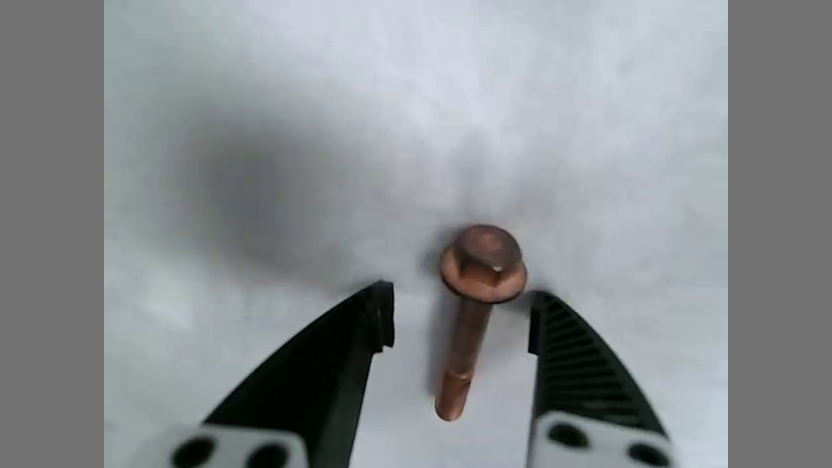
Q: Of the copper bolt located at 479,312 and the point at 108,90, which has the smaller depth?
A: The point at 108,90
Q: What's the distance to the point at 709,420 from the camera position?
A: 157 millimetres
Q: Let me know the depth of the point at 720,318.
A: 132 millimetres
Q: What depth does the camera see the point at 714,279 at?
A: 124 millimetres
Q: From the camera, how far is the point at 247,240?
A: 126 millimetres
